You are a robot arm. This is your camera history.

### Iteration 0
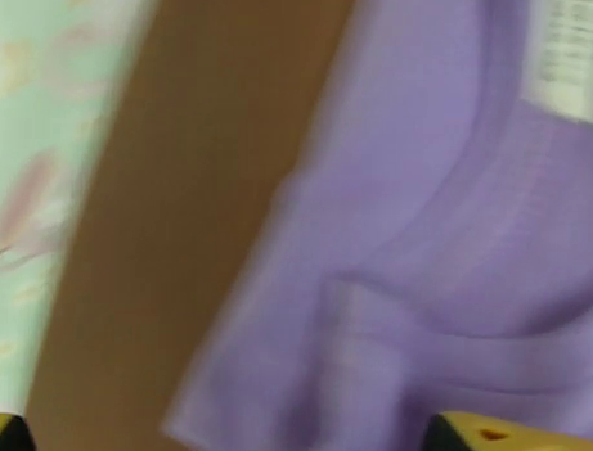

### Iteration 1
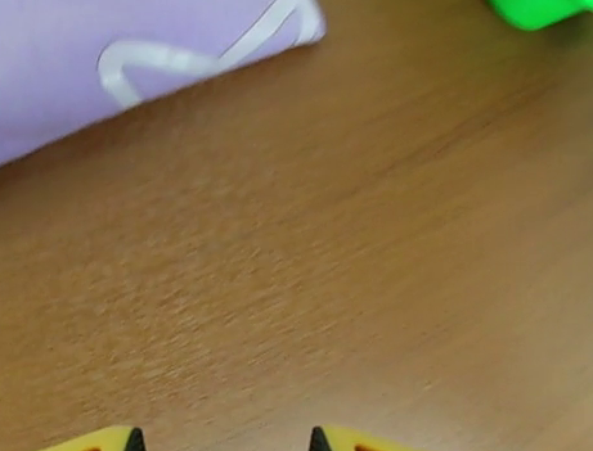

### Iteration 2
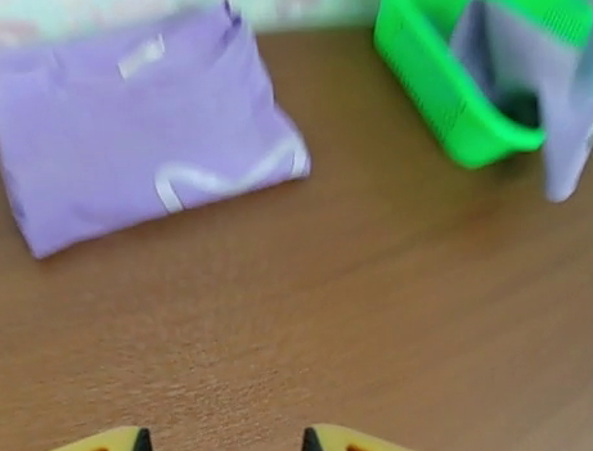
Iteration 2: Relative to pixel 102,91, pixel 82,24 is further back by 6.5 centimetres.

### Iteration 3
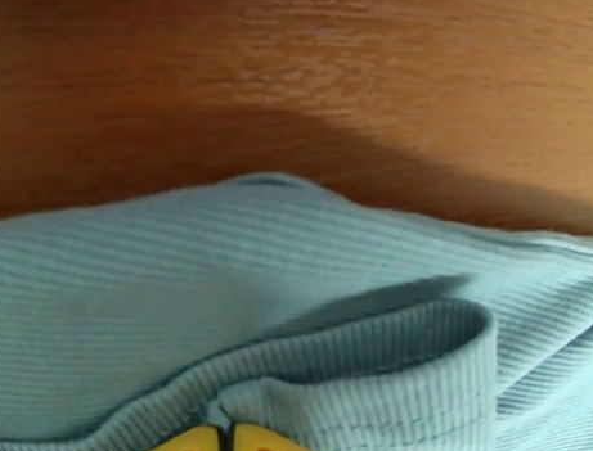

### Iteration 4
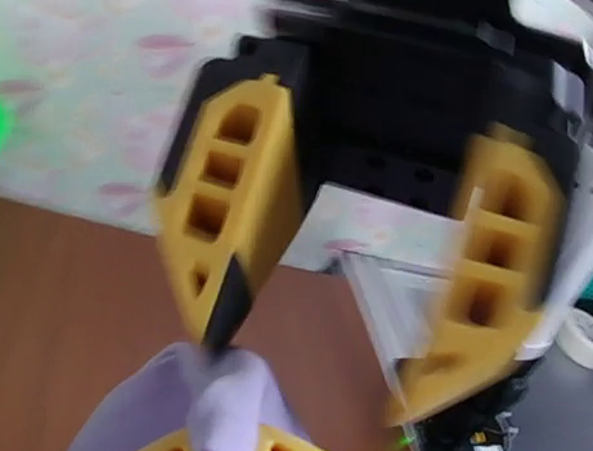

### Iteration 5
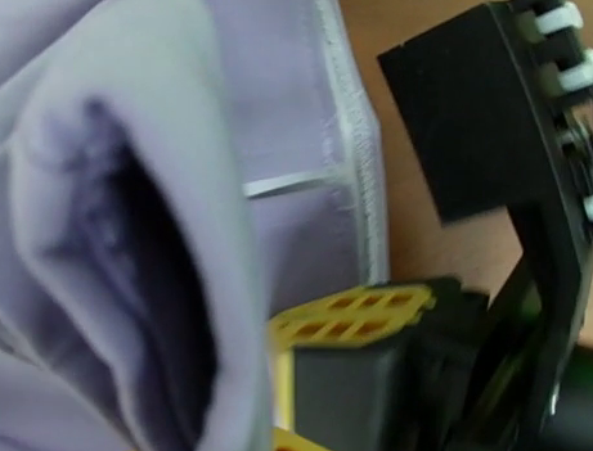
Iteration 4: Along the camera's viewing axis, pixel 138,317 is 51.1 centimetres out.
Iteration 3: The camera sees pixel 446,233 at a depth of 9.2 centimetres.
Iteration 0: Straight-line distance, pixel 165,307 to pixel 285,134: 7.6 centimetres.
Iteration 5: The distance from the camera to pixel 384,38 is 19.2 centimetres.
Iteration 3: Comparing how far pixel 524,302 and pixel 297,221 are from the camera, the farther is pixel 524,302.
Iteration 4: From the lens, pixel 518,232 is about 11.4 centimetres away.
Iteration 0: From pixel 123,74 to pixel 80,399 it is 14.4 centimetres.
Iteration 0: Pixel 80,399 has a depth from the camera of 21.7 centimetres.
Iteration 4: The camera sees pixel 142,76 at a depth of 59.5 centimetres.
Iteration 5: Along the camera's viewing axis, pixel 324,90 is 18.8 centimetres out.
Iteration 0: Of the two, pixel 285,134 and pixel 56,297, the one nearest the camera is pixel 285,134.
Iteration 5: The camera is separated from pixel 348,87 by 19.0 centimetres.
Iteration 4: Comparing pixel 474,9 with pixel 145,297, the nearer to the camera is pixel 474,9.
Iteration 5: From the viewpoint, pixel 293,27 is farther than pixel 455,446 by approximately 7.0 centimetres.
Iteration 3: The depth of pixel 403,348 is 9.3 centimetres.
